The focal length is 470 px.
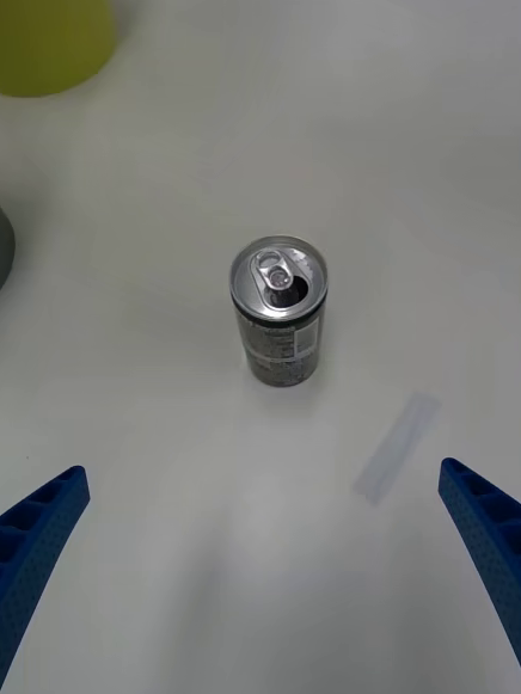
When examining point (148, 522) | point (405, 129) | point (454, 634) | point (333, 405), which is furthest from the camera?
point (405, 129)

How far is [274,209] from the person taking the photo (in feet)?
1.299

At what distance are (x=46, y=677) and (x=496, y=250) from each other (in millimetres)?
417

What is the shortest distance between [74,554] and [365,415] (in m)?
0.206

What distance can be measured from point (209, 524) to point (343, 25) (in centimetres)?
50.7

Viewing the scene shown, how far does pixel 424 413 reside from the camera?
314 mm

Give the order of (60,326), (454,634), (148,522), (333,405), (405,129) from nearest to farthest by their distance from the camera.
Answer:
1. (454,634)
2. (148,522)
3. (333,405)
4. (60,326)
5. (405,129)

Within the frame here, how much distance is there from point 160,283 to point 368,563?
24.9 cm

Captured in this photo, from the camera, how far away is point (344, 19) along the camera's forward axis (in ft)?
1.622

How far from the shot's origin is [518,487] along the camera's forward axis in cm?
29.0

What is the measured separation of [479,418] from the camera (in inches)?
12.22

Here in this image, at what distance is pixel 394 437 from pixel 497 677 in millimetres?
139

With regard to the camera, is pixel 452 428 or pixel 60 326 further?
pixel 60 326

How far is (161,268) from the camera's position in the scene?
37.9cm

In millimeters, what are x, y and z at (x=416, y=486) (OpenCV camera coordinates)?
(99, 89, 295)

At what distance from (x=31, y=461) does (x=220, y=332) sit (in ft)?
0.515

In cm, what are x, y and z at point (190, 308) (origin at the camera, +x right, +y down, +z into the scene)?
(-5.4, -2.9, 36.2)

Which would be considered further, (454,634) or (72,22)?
(72,22)

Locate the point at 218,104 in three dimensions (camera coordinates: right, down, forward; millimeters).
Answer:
(-41, -236, 453)

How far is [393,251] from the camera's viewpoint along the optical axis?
1.215ft

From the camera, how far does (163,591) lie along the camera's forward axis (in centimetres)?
28.2

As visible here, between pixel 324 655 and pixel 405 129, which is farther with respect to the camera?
pixel 405 129

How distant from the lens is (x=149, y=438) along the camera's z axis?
32.2 centimetres
